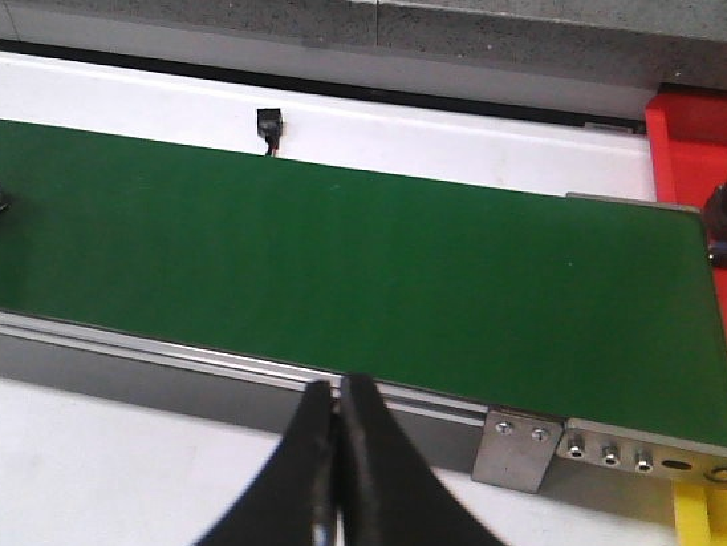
1. I'm checking: the bracket seen at (514, 448) further than 150 mm from the camera? True or false?
True
2. What distance separates the small black sensor seen at (269, 125) from the camera (mm)?
528 mm
3. how far the bracket seen at (514, 448) from point (511, 455)
[mm]
7 mm
4. Is the red tray seen at (694, 125) more remote from the camera than the yellow tray seen at (713, 545)? True or false?
True
5. What's the distance from my viewpoint to point (366, 323) (mm)?
327 mm
6. What is the depth separation between point (713, 447) and point (49, 461), the farther of the two (mm)?
68 mm
7. Less than 700 mm from the camera: is that where point (511, 455) is? True or false?
True
